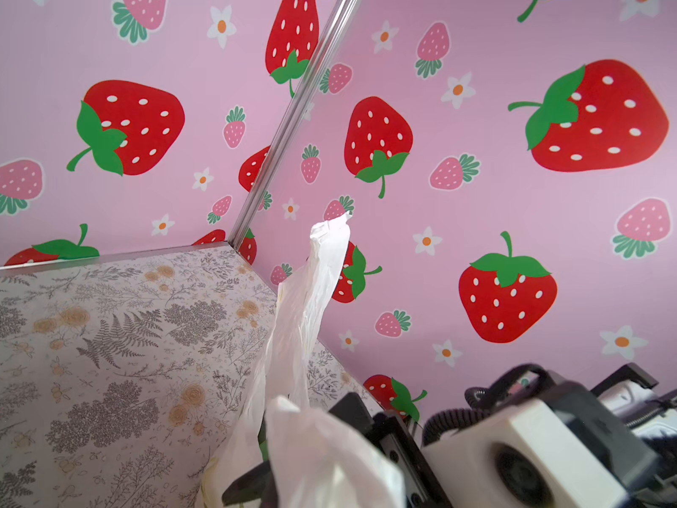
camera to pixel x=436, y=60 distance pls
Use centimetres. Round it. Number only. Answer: 66
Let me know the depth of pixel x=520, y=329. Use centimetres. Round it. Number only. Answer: 65
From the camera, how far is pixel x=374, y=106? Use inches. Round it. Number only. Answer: 28
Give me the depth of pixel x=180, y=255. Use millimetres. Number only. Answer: 699
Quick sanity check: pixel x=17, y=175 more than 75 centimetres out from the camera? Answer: Nope
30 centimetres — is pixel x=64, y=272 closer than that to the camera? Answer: Nope
